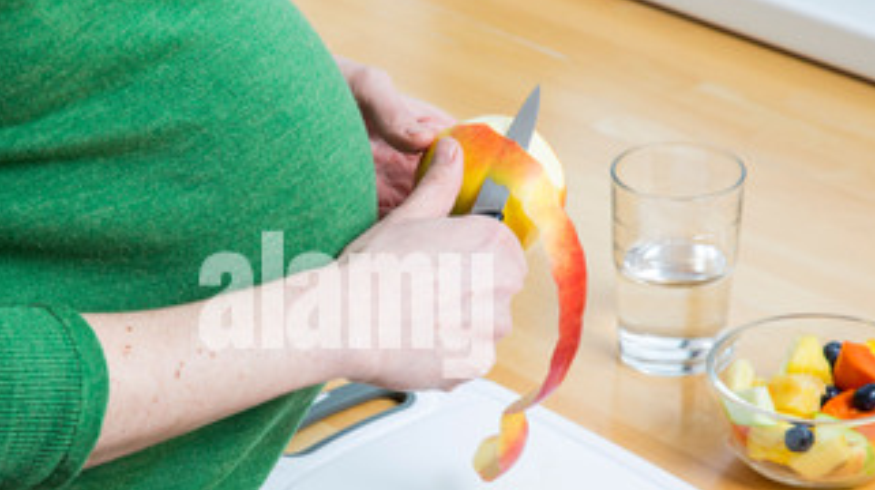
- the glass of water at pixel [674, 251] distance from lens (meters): 1.5
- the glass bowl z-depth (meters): 1.3
